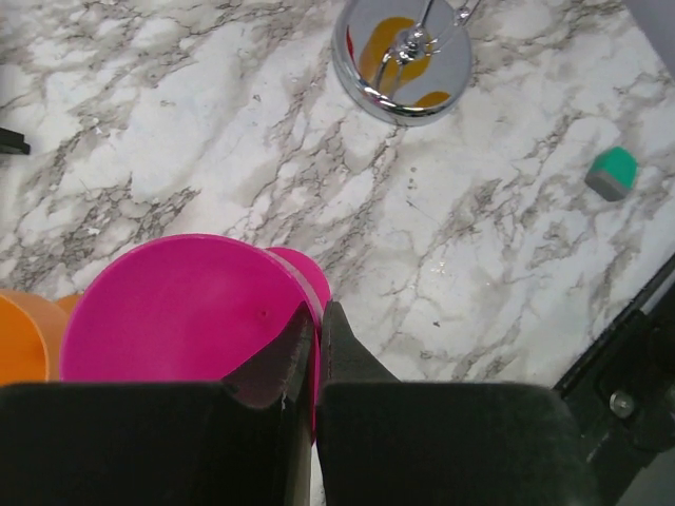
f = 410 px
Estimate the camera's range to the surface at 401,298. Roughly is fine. Maybe 40 centimeters.
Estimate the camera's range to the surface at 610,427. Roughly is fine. Maybe 45 centimeters.
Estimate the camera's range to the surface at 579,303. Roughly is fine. Maybe 46 centimeters.
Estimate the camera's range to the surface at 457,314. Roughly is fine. Maybe 42 centimeters.
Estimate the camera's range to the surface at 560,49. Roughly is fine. Maybe 48 centimeters.
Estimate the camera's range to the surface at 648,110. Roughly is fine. Maybe 50 centimeters.
